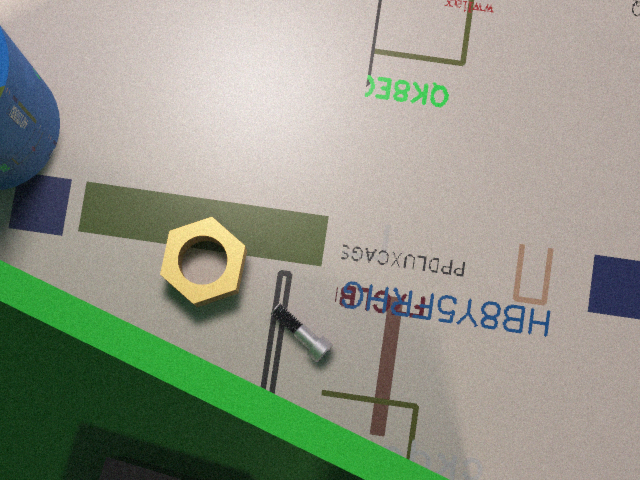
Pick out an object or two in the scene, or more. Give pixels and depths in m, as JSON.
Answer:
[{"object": "nut", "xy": [192, 237], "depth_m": 0.720}]

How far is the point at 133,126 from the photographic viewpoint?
0.749 m

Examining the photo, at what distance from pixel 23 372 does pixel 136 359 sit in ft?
0.765

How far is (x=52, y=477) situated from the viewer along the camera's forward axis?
0.722 m

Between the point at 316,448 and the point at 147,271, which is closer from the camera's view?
the point at 316,448

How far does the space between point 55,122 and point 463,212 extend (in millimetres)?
212

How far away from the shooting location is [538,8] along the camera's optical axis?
75.7 cm

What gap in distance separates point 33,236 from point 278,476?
0.574 ft

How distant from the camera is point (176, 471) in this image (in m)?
0.722

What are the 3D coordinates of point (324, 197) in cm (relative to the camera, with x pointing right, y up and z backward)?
(0.2, 2.2, -74.4)

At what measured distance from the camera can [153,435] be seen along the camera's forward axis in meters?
0.724

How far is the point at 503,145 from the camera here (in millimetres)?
747

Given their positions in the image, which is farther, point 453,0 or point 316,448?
point 453,0

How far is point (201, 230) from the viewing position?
721mm

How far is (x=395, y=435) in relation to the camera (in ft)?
2.385

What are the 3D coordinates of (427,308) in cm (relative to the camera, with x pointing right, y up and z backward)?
(5.5, -3.5, -73.6)

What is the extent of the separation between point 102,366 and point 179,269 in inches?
2.53
